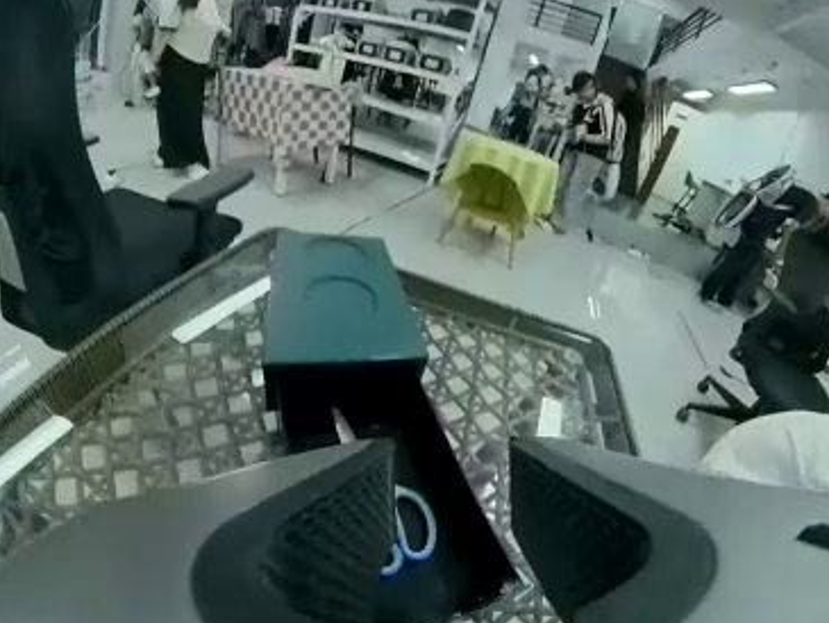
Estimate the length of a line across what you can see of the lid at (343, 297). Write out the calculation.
Actual span ≈ 14.3 cm
Endpoints: (271, 300), (405, 296)
Apparent span = √((405 − 271)² + (300 − 296)²) = 134 px
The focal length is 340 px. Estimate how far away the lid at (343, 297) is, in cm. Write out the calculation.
Distance from the camera = focal length × actual span / apparent span = 340 × 14.3 / 134 = 36.3 cm
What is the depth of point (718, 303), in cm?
280.6
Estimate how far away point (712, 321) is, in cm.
246.0
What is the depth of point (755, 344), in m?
1.274
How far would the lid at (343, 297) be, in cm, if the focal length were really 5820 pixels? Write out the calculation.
Distance from the camera = focal length × actual span / apparent span = 5820 × 14.3 / 134 = 621.1 cm
